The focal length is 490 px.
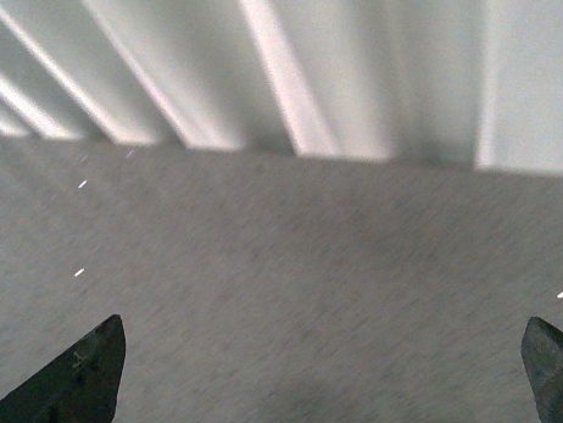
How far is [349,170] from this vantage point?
0.52 m

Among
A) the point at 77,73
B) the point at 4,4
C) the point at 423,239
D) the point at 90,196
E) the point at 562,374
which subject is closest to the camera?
the point at 562,374

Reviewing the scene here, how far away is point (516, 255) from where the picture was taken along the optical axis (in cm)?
40.5

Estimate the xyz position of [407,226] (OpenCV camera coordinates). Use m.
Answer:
(0.118, 0.014, 0.458)

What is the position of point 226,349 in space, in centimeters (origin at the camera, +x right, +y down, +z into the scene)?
(-5.2, 12.9, 45.0)

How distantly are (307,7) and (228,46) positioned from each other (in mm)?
108

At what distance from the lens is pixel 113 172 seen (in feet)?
2.19

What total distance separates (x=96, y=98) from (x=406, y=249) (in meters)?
0.41

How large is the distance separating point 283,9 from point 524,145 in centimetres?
24.3

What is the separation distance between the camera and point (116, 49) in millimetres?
496

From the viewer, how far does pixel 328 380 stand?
400 mm

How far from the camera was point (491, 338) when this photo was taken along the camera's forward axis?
1.228 feet

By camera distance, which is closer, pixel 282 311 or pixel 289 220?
pixel 282 311

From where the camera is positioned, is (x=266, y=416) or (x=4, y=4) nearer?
(x=266, y=416)

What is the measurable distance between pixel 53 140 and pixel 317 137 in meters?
0.48

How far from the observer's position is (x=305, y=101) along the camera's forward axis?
472mm

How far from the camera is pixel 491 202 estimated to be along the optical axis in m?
0.44

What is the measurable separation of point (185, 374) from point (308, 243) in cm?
17.2

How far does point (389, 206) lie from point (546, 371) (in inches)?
15.46

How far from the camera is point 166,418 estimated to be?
429 millimetres

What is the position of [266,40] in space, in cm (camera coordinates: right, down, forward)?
(-1.3, -14.6, 41.8)

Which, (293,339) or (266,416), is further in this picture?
(293,339)

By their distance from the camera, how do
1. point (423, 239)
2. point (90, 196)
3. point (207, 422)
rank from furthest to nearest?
point (90, 196), point (423, 239), point (207, 422)
